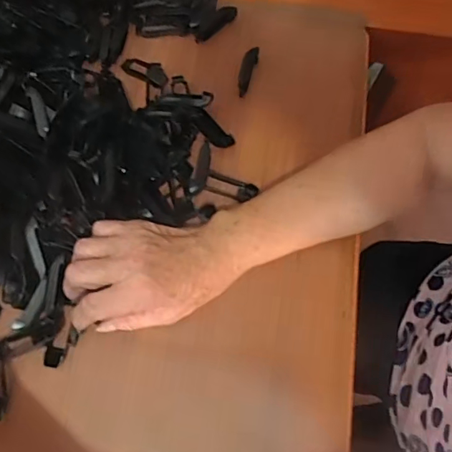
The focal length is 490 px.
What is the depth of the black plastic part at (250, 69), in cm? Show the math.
Endpoints: (254, 46), (240, 97)
True size ≈ 5.4 cm
Size in pixels = √((254 − 240)² + (97 − 46)²) = 53 px
Distance from the camera = focal length × true size / size in pixels = 490 × 5.4 / 53 = 49.9 cm
